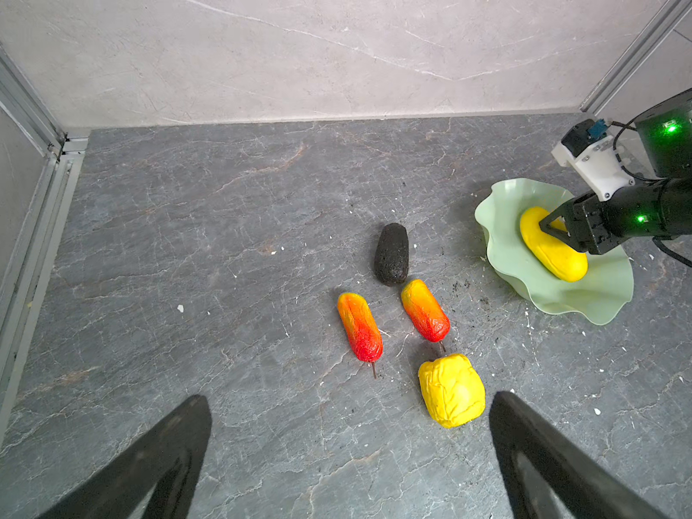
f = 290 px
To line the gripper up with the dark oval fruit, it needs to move 63 mm to the right.
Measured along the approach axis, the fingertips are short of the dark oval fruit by 305 mm.
